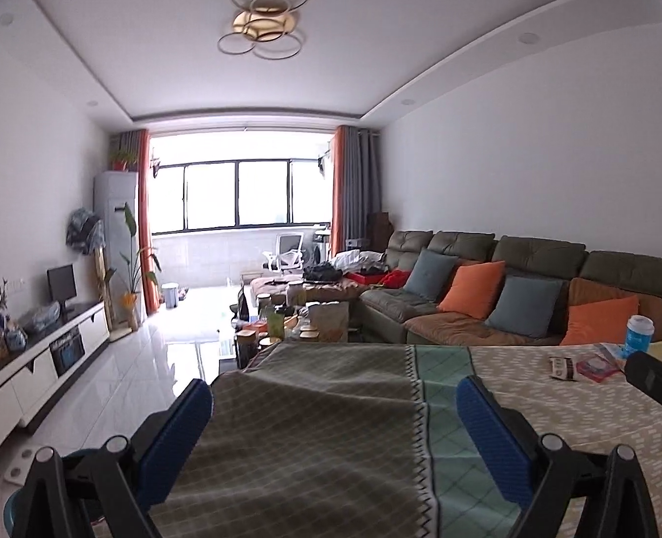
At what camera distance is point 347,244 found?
3847mm

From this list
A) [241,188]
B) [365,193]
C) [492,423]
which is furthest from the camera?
[241,188]

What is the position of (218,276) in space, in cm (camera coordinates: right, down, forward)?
(-182.4, 9.5, 470.0)

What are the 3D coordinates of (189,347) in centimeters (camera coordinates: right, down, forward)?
(-122.5, 65.5, 235.4)

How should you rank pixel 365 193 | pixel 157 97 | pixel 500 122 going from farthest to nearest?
pixel 365 193 > pixel 157 97 > pixel 500 122

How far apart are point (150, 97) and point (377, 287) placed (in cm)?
301.9

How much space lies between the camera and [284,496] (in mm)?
168

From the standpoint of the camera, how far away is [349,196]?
390.1 cm

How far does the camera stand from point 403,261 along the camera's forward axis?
2.855m

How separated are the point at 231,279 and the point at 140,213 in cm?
198.9

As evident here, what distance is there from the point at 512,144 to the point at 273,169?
403.5 cm

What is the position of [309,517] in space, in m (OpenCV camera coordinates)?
(-0.016, 0.166, 0.154)

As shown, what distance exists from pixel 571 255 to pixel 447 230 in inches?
57.02

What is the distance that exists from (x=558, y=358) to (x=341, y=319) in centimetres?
94.1

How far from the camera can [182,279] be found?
447.8 cm

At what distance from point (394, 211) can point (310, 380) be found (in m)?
3.546

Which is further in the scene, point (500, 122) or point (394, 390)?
point (500, 122)

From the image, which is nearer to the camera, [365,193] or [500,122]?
[500,122]

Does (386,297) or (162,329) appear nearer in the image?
(386,297)

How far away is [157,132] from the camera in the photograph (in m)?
3.225

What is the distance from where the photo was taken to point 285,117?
11.223ft

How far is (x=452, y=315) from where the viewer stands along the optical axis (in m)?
1.766

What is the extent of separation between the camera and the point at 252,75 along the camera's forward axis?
2387 mm
